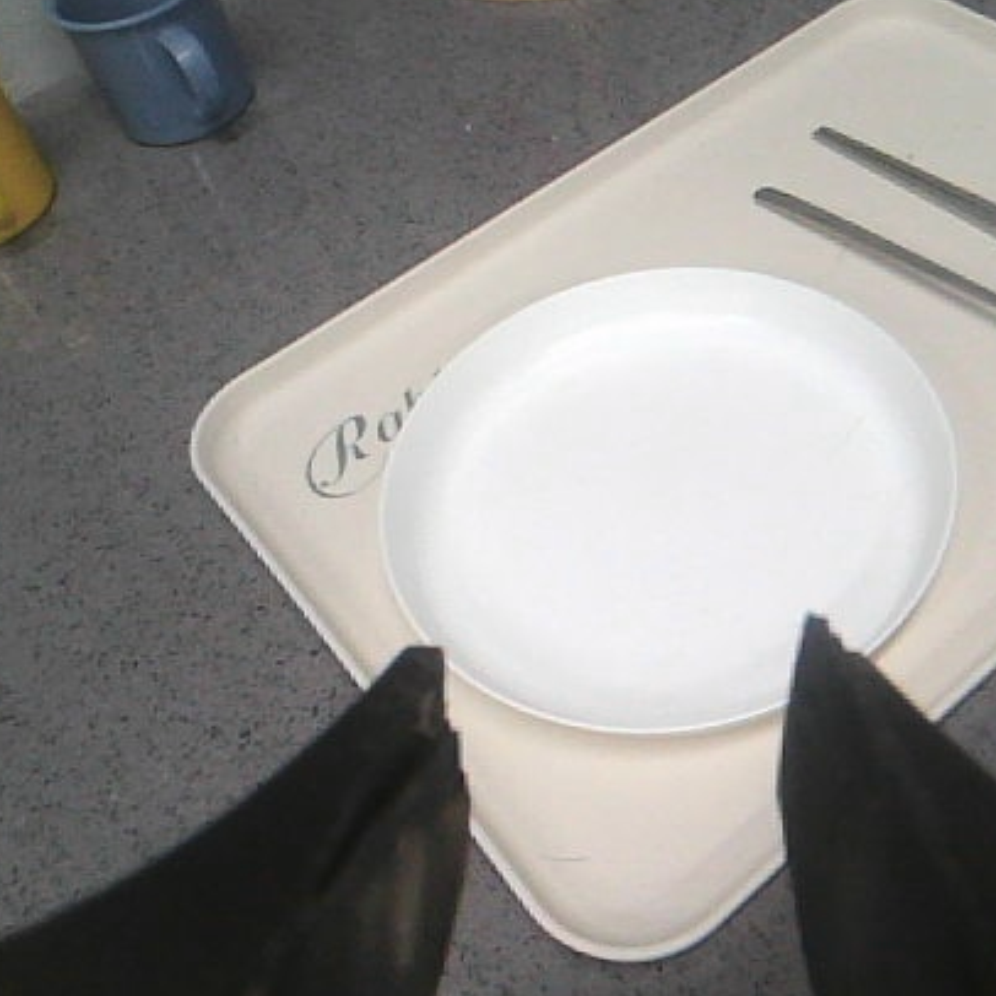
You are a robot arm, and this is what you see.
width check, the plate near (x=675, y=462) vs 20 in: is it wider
No.
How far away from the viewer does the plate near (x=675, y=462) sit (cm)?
About 40.5 cm from the camera.
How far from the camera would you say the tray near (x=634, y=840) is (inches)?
Roughly 13.0 in.
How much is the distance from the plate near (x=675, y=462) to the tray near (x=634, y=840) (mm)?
Looks like 129 mm.
